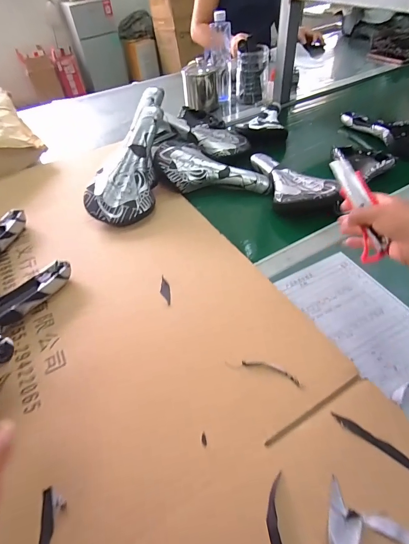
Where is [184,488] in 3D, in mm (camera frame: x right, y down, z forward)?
(-20, 220, 310)

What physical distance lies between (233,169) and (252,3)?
1.234 m

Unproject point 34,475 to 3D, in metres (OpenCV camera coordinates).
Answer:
(-0.176, 0.212, 0.317)

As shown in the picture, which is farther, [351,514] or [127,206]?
[127,206]

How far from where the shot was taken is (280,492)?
304 mm

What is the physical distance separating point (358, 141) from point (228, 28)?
20.06 inches

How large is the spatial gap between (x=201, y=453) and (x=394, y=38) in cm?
164.0

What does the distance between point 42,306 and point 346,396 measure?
44.7cm

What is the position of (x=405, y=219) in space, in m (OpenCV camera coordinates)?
(0.219, -0.058, 0.334)

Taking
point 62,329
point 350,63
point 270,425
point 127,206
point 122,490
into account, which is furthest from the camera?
point 350,63

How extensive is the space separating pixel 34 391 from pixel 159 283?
221 millimetres

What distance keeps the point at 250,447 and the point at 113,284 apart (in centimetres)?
31.0

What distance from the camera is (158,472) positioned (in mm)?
322

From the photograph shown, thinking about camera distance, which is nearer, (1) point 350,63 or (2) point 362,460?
(2) point 362,460

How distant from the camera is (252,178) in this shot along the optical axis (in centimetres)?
65.5

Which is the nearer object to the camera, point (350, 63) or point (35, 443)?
point (35, 443)

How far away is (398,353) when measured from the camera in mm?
408

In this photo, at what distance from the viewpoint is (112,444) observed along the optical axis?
339 mm

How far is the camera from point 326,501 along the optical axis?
296 millimetres

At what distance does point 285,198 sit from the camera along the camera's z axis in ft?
1.926

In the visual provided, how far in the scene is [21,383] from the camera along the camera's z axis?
0.394 metres

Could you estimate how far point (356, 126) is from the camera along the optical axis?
2.726 ft

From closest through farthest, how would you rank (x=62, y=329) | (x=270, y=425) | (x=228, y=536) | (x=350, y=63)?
(x=228, y=536), (x=270, y=425), (x=62, y=329), (x=350, y=63)
